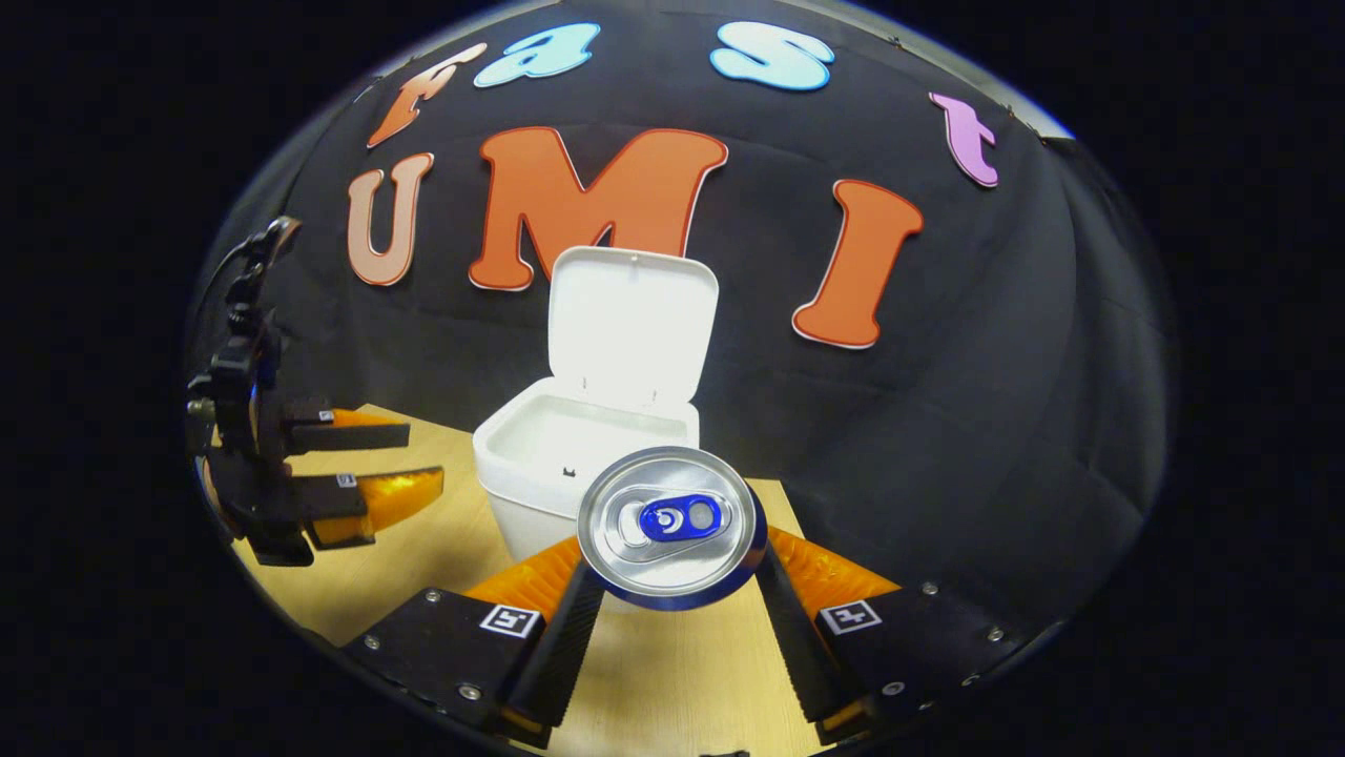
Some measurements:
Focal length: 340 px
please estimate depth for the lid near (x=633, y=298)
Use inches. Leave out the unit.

14.5

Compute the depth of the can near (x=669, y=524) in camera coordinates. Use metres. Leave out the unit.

0.102

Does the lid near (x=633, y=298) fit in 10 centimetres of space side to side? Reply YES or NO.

NO

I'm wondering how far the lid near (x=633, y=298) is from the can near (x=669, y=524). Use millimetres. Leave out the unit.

316

